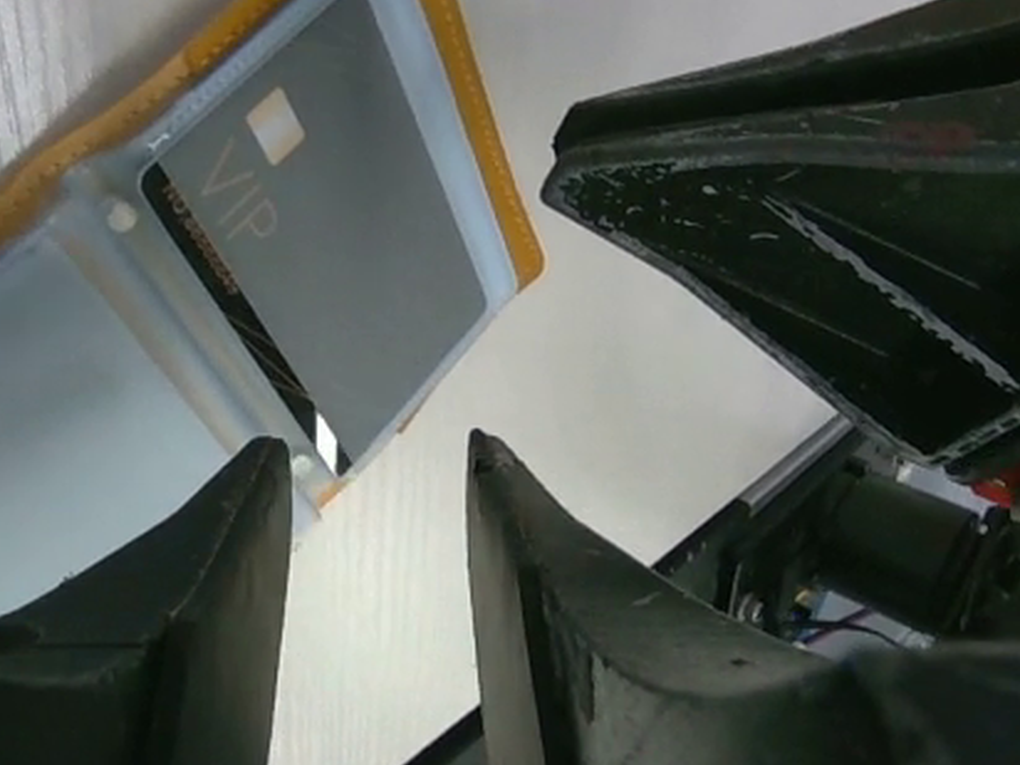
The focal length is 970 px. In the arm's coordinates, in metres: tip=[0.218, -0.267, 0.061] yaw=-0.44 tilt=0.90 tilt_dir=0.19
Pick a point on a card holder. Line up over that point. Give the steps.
Card holder: at (271, 246)
Spot straight below the gripper: (226, 386)
Offset right in the picture ~ 0.011 m
Offset up in the picture ~ 0.024 m
Picture right, in the arm's axes = (cos(yaw), sin(yaw)) = (cos(-0.44), sin(-0.44)) = (0.905, -0.426)
Picture up, in the arm's axes = (-sin(yaw), cos(yaw)) = (0.426, 0.905)
Move = offset right * picture right + offset up * picture up = 0.011 * (0.905, -0.426) + 0.024 * (0.426, 0.905) = (0.020, 0.017) m
New position = tip + move = (0.218, -0.267) + (0.020, 0.017) = (0.238, -0.250) m
Length of the move = sqrt(0.020**2 + 0.017**2) = 0.026 m
Lined up before moving (within 0.02 m)? 0.026 >= 0.02, so no
